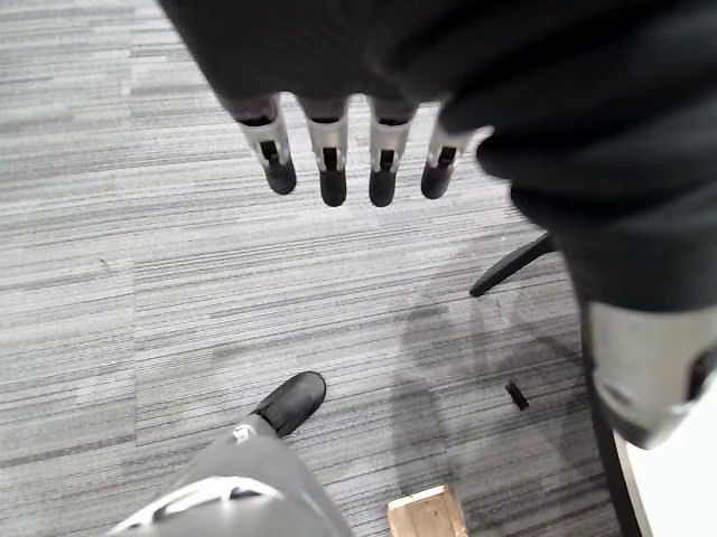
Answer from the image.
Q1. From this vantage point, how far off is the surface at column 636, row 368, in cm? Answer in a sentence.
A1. The surface at column 636, row 368 sits about 7.1 centimetres away.

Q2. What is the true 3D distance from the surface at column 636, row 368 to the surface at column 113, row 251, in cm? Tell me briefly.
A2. Straight line: 69.8 centimetres.

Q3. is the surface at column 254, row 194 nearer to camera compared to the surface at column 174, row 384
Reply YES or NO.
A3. NO

